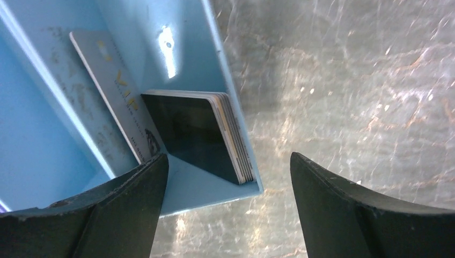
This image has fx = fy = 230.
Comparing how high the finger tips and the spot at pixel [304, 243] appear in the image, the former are higher.
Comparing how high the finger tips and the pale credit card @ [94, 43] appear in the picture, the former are lower.
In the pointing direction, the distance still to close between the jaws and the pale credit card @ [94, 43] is 48 mm.
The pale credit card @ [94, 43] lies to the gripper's left.
